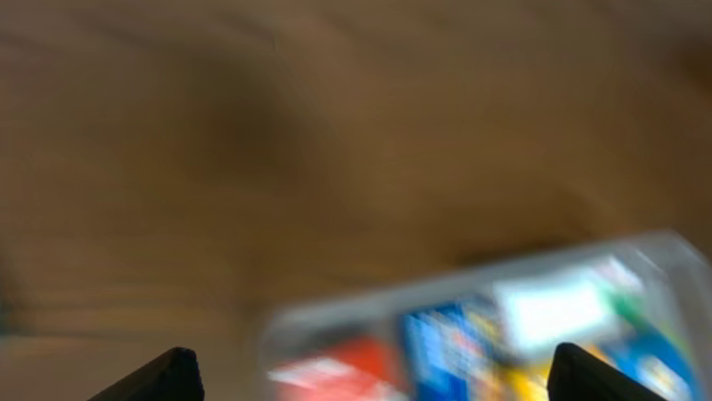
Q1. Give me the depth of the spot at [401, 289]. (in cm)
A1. 35.6 centimetres, roughly.

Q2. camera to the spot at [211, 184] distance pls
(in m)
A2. I'd estimate 0.344 metres.

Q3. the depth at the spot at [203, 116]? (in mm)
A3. The spot at [203, 116] sits about 359 millimetres away.

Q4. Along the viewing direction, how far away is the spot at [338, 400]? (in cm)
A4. Somewhere near 29.9 centimetres.

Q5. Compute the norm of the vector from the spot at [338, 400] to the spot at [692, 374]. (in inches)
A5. Looks like 10.4 inches.

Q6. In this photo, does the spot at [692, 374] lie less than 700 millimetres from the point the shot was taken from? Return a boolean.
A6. True

